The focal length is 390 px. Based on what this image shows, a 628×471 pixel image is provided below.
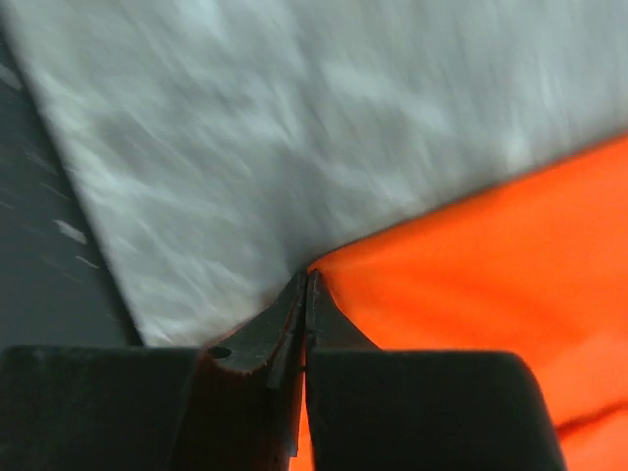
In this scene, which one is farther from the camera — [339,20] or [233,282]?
[233,282]

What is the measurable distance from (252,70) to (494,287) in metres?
0.117

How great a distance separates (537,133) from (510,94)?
17 mm

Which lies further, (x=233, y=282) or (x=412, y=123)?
(x=233, y=282)

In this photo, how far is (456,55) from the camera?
0.356ft

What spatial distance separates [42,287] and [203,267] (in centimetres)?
6.2

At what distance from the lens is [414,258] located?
14.2cm

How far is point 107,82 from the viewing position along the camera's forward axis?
0.109 meters

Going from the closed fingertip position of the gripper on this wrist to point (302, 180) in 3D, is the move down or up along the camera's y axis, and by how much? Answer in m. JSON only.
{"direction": "up", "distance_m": 0.036}

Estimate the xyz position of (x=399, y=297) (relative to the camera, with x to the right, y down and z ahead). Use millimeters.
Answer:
(31, 25, 151)

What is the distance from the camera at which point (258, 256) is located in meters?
0.144

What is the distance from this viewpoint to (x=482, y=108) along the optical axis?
0.117 metres

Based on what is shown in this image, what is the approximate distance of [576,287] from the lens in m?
0.149

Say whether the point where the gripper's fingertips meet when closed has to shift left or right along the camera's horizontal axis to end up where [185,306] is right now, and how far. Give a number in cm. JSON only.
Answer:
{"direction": "left", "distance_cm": 5.0}

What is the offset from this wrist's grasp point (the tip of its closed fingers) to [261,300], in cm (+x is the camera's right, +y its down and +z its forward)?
(-1.9, 0.9, 0.7)

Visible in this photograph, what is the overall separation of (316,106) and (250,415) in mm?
89

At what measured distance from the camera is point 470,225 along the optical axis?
135 millimetres

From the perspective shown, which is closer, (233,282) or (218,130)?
(218,130)

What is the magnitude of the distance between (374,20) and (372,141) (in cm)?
3.4

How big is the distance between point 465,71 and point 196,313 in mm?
132

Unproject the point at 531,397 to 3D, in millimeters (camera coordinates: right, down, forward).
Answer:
(17, 14, 31)

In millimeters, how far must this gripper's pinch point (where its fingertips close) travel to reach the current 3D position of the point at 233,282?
29

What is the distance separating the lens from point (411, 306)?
0.154 metres

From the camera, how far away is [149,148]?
4.73 inches

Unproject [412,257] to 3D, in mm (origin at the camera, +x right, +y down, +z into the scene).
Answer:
(33, 9, 141)
